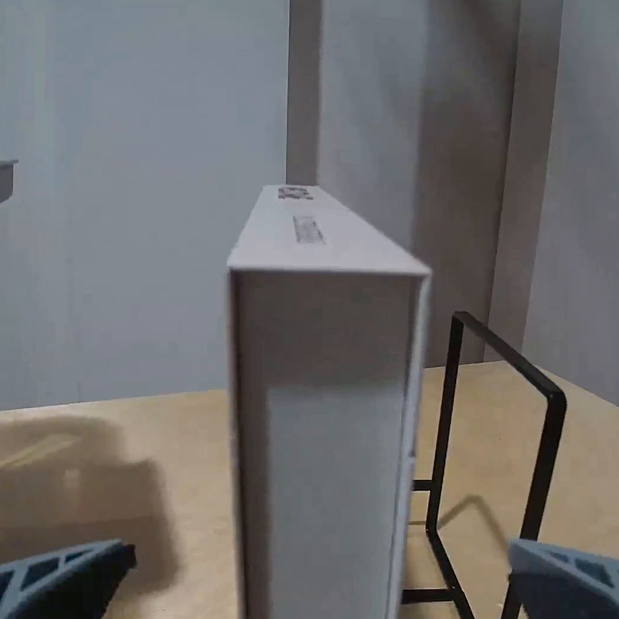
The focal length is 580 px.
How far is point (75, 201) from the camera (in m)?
1.17
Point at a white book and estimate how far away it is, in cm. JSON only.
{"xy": [327, 299], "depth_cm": 8.9}
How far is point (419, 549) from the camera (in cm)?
34.0
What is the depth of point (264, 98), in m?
1.25
